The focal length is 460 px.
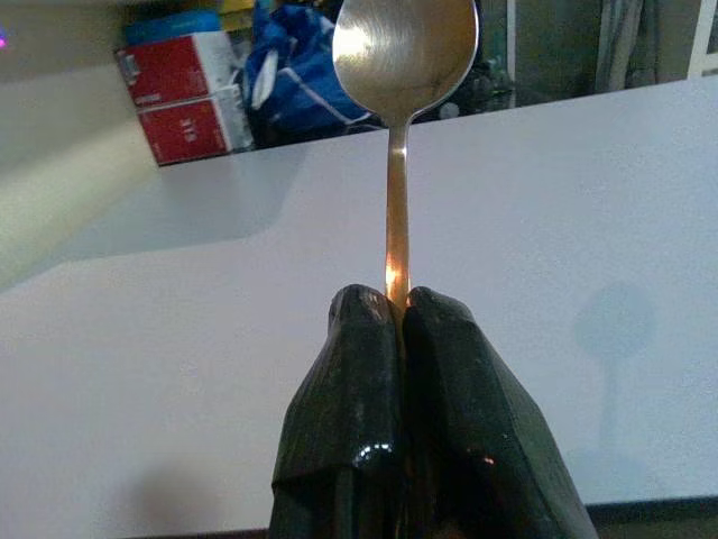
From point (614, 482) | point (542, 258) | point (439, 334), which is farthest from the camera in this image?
point (542, 258)

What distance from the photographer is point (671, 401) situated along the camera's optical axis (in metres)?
0.208

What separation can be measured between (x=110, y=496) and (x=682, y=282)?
33.9cm

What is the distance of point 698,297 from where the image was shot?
270 millimetres

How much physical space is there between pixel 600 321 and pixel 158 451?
0.818 ft

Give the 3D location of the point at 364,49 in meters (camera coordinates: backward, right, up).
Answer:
(-0.129, 0.001, 0.062)

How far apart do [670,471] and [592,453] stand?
0.028m

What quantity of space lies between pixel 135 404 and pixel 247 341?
7.3cm

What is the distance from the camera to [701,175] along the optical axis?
420mm

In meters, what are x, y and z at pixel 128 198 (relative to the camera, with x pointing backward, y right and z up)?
(-0.645, -0.327, 0.100)

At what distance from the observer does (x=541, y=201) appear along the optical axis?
42.1 cm

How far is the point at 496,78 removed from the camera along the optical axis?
0.888 metres

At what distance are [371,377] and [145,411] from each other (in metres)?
0.235

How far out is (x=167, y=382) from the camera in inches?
10.82

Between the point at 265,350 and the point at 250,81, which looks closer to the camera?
the point at 265,350

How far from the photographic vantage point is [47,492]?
217 mm

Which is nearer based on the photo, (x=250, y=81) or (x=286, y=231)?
(x=286, y=231)

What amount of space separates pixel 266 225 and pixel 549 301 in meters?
0.290

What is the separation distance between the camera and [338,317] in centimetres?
8.2

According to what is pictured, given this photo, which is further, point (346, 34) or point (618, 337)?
point (618, 337)

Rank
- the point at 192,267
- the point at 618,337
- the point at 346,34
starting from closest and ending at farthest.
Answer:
the point at 346,34, the point at 618,337, the point at 192,267

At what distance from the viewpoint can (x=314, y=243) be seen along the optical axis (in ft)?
1.367

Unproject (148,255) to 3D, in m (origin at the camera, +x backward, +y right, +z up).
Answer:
(-0.453, -0.209, 0.014)
